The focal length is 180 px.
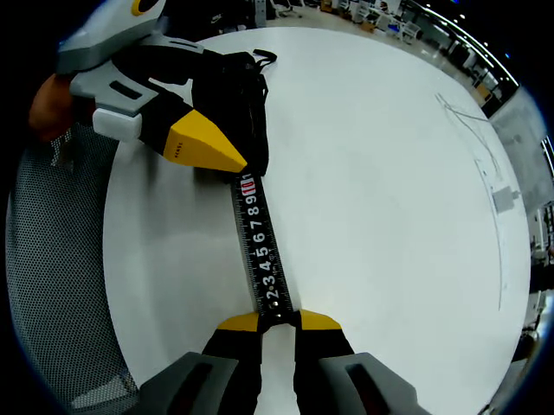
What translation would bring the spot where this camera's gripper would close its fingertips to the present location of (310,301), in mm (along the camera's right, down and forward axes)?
(19, -1, 2)

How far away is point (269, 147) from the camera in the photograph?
15.6cm

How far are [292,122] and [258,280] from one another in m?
0.148

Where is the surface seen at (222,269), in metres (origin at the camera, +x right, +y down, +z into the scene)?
(-0.043, 0.037, 0.133)

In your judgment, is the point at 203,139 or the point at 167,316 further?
the point at 167,316

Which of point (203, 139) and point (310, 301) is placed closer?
point (203, 139)

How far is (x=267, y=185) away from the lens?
0.148 m

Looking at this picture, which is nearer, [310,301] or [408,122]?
[310,301]

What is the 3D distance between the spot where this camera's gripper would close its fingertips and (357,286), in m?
0.059

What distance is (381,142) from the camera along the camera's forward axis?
162mm

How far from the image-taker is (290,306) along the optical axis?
110 mm

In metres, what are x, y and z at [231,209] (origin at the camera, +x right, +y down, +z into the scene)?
(-0.038, -0.009, 0.144)

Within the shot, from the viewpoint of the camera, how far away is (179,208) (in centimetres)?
14.3

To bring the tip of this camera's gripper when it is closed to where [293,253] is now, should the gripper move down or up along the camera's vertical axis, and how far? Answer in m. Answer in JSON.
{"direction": "up", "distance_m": 0.037}

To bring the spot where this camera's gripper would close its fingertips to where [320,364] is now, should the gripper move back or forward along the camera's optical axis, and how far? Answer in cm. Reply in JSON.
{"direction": "back", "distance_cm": 7.6}

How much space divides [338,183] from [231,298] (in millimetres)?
128

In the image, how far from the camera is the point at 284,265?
5.26 inches

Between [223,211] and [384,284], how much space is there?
14.9 cm

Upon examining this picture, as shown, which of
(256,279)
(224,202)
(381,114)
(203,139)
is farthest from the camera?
(381,114)

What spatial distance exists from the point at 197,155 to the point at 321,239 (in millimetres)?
105

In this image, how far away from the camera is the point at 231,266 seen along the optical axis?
0.437 ft

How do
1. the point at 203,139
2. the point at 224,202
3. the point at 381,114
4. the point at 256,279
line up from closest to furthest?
the point at 203,139
the point at 256,279
the point at 224,202
the point at 381,114

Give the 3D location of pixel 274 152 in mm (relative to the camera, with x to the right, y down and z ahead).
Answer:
(-4, -60, 155)

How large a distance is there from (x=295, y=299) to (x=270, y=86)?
0.741 ft

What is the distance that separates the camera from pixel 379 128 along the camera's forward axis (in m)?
0.166

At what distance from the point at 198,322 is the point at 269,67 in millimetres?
303

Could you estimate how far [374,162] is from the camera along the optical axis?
15.5 centimetres
